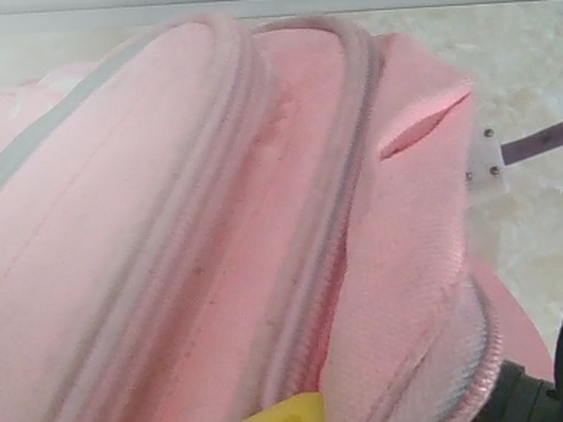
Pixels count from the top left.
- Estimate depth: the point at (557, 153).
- 53.2 cm.
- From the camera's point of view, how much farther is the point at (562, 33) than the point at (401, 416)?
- 52.7 cm.
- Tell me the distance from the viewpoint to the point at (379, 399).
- 6.4 cm.
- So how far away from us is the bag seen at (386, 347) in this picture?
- 6.8 cm.
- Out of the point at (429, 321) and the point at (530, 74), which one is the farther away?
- The point at (530, 74).
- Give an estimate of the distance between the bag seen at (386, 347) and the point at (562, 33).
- 63.5 cm.
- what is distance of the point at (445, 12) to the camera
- 56.7 cm.
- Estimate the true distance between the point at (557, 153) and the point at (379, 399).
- 54.0 cm.
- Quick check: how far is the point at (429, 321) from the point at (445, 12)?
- 56.6 cm.
